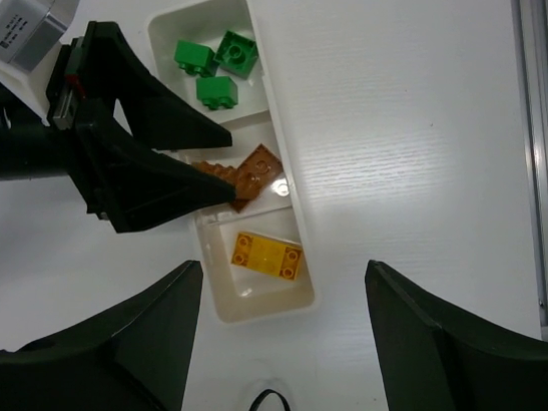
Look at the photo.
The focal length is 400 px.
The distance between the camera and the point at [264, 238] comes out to 37 centimeters.
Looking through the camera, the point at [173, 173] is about 26 centimeters away.
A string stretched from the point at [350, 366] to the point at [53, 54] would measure 35 centimeters.
